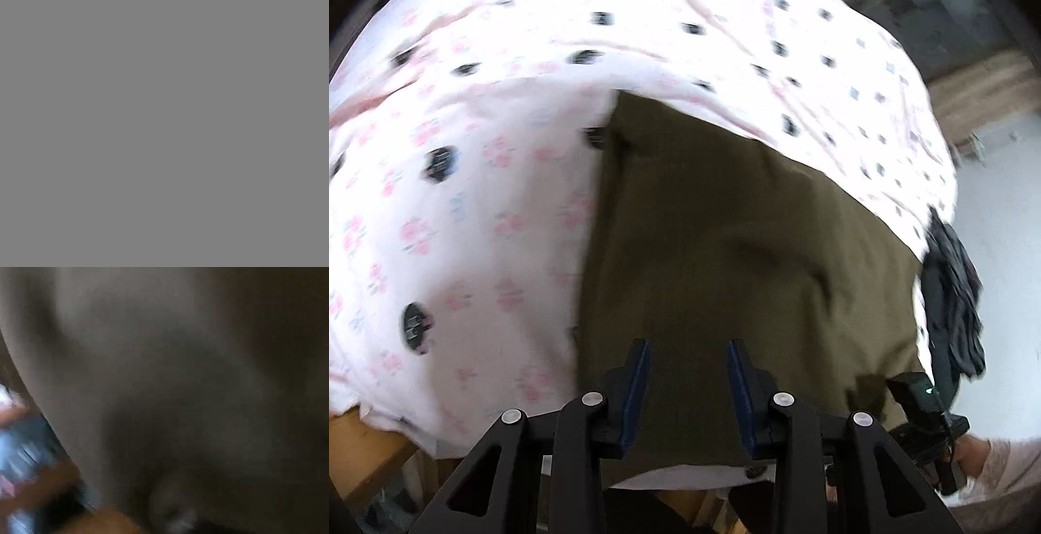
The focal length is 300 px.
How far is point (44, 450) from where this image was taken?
1.971 feet

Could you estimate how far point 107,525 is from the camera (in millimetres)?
655

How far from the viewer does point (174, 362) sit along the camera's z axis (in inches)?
4.19

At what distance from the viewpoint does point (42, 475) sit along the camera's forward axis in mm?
600

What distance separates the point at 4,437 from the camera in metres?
0.559

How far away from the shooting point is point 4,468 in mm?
566

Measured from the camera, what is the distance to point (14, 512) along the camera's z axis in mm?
566

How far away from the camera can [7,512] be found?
558 millimetres

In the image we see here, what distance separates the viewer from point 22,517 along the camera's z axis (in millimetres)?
573
